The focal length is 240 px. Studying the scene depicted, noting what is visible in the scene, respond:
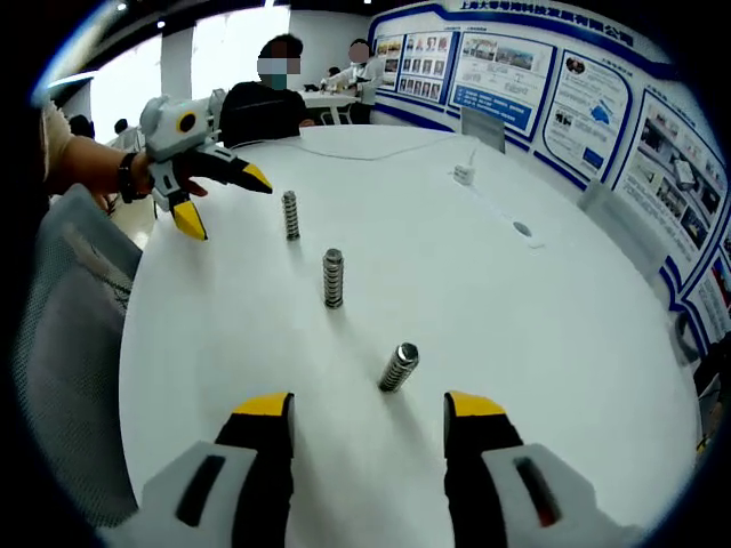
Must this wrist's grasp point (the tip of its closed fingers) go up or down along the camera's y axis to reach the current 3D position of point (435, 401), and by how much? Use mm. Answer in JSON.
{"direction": "down", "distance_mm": 27}

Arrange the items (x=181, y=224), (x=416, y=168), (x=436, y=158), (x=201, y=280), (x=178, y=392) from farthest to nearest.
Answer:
(x=436, y=158), (x=416, y=168), (x=201, y=280), (x=181, y=224), (x=178, y=392)

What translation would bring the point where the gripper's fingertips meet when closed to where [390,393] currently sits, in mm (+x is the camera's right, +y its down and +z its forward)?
(11, 19, 37)

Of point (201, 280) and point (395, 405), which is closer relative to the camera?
point (395, 405)

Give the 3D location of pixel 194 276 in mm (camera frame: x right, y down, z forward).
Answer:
(-188, -6, 210)

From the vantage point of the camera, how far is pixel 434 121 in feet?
7.950

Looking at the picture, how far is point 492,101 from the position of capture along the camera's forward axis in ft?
5.272

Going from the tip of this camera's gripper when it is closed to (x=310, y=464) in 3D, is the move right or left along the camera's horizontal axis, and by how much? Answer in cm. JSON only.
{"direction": "left", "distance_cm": 4.3}

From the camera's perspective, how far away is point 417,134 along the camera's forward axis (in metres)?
0.734

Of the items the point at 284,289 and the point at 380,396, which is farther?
the point at 284,289

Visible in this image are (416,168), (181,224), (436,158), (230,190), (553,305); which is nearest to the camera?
(181,224)

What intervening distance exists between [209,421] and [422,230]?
31.0 cm

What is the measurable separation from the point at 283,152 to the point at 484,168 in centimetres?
53.9

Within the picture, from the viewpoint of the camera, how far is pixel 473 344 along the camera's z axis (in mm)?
198

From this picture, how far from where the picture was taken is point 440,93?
211.1cm

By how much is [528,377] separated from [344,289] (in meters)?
0.196

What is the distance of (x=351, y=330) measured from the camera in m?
0.196

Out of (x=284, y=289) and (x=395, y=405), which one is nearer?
(x=395, y=405)

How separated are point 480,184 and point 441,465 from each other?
528mm

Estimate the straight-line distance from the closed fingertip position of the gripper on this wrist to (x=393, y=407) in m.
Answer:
0.043

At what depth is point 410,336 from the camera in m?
0.198

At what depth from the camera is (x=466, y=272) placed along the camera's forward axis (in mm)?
261

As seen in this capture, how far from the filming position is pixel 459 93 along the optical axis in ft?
6.193

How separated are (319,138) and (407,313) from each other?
57.0cm

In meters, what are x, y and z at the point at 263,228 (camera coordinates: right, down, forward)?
(-0.132, -0.067, 0.273)

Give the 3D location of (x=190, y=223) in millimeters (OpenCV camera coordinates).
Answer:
(-166, -55, 173)

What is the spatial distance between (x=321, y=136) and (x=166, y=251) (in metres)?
0.533
